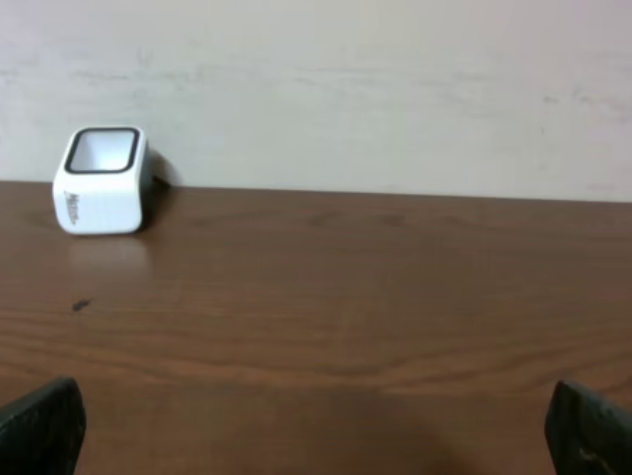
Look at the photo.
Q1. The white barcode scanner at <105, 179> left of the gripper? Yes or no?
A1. Yes.

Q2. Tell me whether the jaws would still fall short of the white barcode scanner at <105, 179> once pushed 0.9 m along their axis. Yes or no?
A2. No.

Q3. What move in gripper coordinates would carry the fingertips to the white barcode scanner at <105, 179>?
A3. Left 0.214 m, down 0.056 m, forward 0.389 m.

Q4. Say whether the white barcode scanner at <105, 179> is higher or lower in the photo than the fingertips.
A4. Higher.

